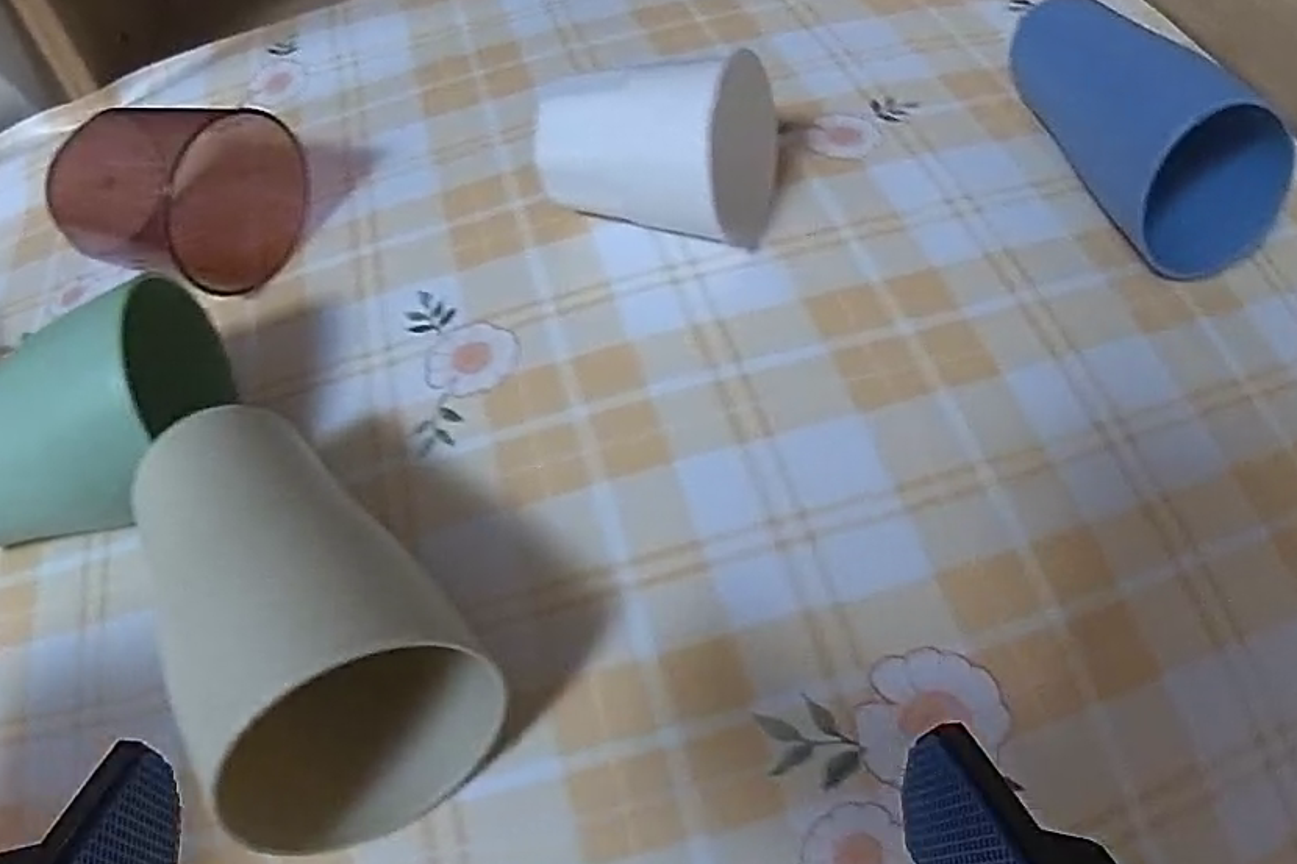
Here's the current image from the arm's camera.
Q1. Pushing the green cup at 30,455 over toward the white cup at 655,146: left or right, camera view?
A1. Right

Q2. With pixel x increasing to the right, is the image centre's x minus the green cup at 30,455's x-coordinate positive or negative?
A2. Positive

Q3. Suppose the red cup at 203,194 and the white cup at 655,146 swapped spots. In the image, which side of the red cup at 203,194 would the white cup at 655,146 then be on: right or left?
A3. Left

Q4. Between the blue cup at 1168,138 and the beige cup at 386,696, which would max() with key set to pixel x return, the beige cup at 386,696 or the blue cup at 1168,138?
A4. The blue cup

Q5. A graduated filter darkens the photo progressively toward its top edge. Which of the beige cup at 386,696 or the white cup at 655,146 gets darkened more?
A5. The white cup

Q6. If the arm slides the beige cup at 386,696 to the left in the image, does that move it toward or away from the blue cup at 1168,138?
A6. Away from

